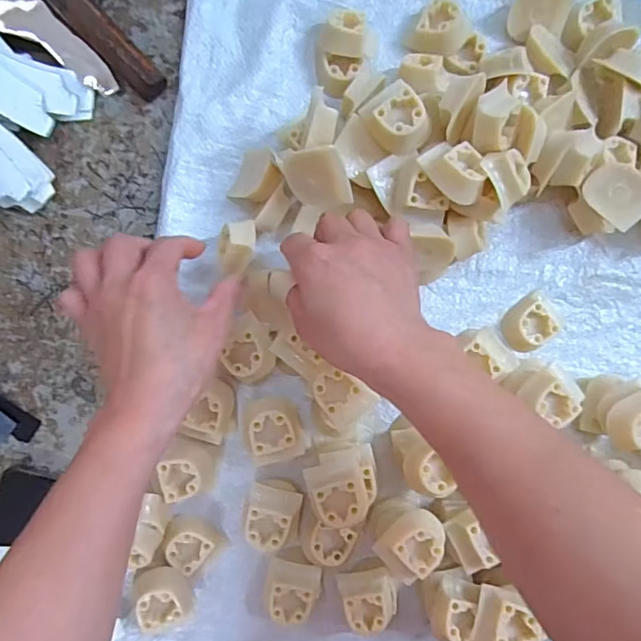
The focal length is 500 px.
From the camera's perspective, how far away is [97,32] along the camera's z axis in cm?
36.1

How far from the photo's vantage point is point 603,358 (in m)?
0.403

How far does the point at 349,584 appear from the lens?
0.374 meters

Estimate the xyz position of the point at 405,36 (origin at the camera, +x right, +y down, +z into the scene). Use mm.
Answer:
(67, -225, 393)

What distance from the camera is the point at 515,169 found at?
32.8 centimetres

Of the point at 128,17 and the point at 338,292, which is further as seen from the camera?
the point at 128,17

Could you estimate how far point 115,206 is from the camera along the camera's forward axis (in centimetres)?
38.5

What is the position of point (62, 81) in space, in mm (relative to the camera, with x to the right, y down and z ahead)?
(-191, -176, 365)

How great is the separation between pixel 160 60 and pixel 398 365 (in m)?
0.311

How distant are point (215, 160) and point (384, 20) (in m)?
0.175

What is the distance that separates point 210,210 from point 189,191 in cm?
2.0

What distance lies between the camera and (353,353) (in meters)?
0.262

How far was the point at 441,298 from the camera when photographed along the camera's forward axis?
396mm

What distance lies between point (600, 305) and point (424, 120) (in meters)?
0.211

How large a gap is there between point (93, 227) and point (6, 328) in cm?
10.3

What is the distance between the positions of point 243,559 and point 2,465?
19.8 cm

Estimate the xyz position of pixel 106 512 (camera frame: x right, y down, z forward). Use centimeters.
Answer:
(-10.4, 9.3, 24.1)

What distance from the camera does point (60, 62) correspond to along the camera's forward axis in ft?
1.231

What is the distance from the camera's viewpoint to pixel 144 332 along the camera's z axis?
27.1cm
